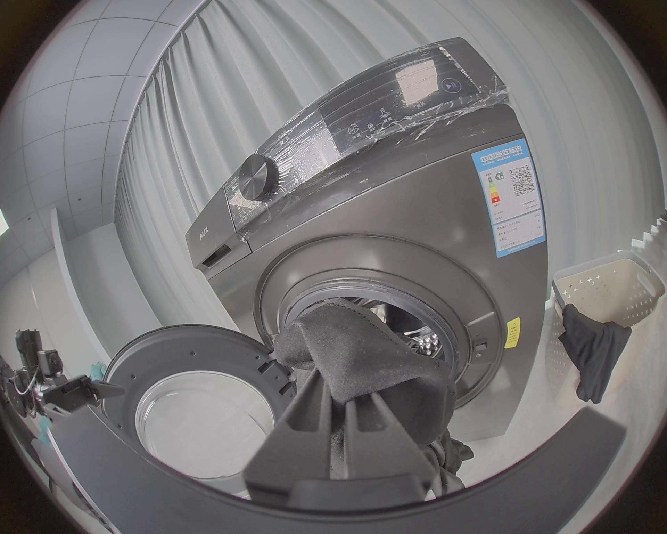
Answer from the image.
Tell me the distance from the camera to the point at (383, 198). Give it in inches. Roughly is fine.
7

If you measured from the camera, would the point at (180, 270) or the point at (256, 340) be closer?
point at (256, 340)

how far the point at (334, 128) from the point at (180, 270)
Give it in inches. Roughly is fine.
74

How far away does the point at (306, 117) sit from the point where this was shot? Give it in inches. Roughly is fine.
7

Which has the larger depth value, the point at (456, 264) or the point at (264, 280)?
point at (264, 280)

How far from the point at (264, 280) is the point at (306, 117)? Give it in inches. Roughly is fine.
10

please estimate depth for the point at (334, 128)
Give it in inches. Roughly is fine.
6

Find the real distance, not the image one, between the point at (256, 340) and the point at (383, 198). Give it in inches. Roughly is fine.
14

